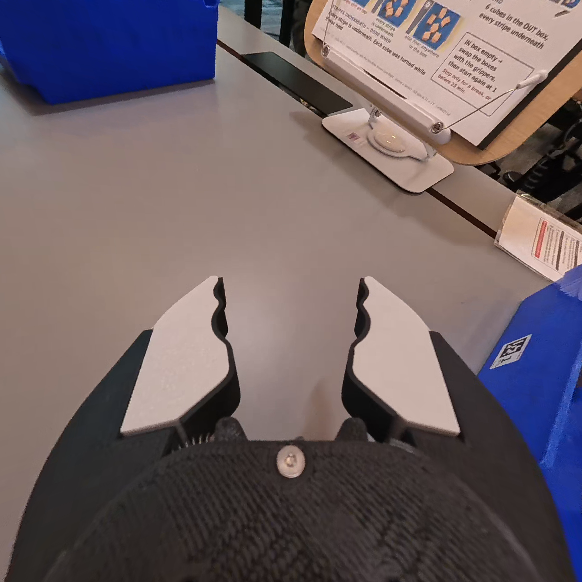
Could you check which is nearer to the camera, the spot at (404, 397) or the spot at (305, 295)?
Going with the spot at (404, 397).

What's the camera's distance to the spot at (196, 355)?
0.08 metres, roughly.

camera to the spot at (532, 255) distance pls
Depth: 0.37 metres.

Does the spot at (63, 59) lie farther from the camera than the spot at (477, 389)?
Yes

